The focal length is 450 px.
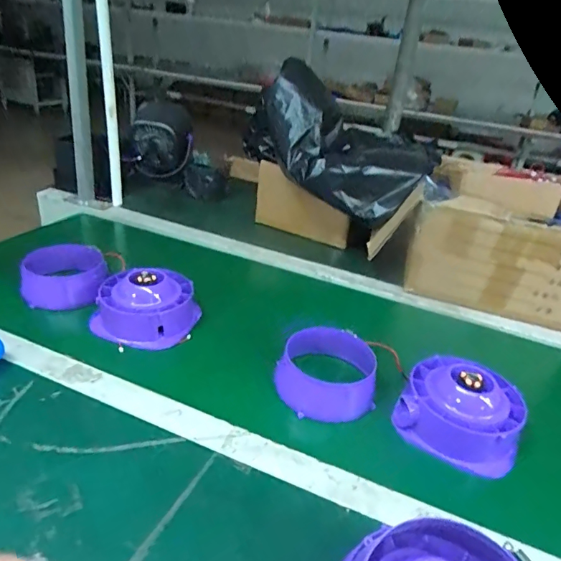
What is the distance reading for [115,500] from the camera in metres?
0.406

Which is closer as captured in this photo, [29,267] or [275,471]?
[275,471]

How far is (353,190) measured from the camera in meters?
0.806

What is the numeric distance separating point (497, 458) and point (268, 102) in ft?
2.276

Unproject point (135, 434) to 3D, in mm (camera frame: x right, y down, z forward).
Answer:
(-149, 159, 469)

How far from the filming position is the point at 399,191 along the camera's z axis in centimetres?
82.2

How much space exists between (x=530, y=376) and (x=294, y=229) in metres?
0.511

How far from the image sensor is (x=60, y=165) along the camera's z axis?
1012 mm

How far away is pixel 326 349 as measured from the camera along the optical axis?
612 millimetres

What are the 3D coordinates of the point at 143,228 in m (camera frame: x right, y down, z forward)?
(-0.286, -0.108, 0.947)

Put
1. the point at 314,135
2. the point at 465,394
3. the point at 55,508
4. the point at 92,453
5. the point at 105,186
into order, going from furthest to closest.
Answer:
the point at 105,186 → the point at 314,135 → the point at 465,394 → the point at 92,453 → the point at 55,508

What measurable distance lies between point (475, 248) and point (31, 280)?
67.8 cm

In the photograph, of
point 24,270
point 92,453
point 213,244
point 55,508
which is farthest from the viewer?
point 213,244

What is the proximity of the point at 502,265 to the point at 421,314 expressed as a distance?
0.235 meters

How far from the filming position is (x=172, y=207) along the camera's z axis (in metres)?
1.081

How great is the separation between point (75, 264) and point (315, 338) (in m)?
0.391

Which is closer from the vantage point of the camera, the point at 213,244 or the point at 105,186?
the point at 213,244

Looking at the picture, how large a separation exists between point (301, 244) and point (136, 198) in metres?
0.400

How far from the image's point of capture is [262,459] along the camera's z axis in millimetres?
466

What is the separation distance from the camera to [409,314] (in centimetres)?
94.2

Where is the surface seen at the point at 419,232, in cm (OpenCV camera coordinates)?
(23.5, -8.1, 76.9)

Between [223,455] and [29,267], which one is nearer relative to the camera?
[223,455]

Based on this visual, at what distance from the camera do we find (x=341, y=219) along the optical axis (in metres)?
0.913
